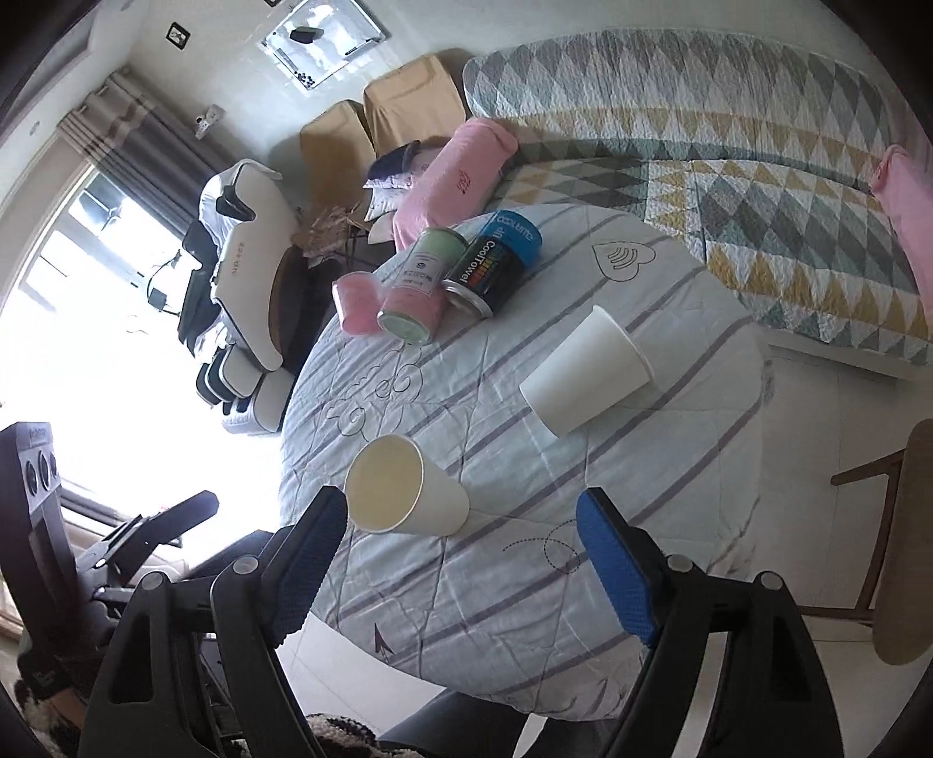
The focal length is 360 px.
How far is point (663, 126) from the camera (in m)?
0.750
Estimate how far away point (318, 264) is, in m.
1.989
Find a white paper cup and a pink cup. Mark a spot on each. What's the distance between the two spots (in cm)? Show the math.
White paper cup: pixel (396, 490), depth ≈ 24.3 cm
Pink cup: pixel (357, 293), depth ≈ 43.9 cm
Difference in the image plane ≈ 21.9 cm
Depth difference = 43.9 − 24.3 = 19.6 cm
Straight-line distance = √(difference in the image plane² + depth difference²) = √(21.9² + 19.6²) = 29.4 cm
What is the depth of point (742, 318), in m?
0.253
